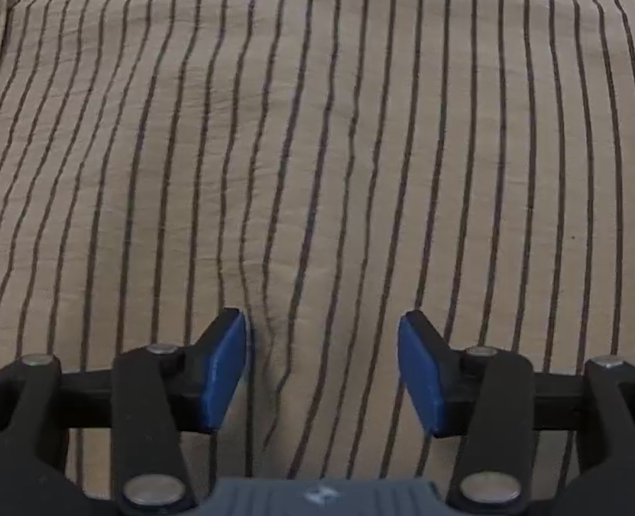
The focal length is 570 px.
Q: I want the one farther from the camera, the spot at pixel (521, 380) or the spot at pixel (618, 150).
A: The spot at pixel (618, 150).
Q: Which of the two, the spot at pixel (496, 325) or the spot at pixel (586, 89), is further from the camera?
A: The spot at pixel (586, 89).
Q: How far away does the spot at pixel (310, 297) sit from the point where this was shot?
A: 18 centimetres.
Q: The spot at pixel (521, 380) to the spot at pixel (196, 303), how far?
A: 12 centimetres.
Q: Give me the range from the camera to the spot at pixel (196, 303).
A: 18 centimetres.
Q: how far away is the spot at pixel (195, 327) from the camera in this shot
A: 18 centimetres.
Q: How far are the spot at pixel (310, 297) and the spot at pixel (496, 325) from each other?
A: 6 centimetres.
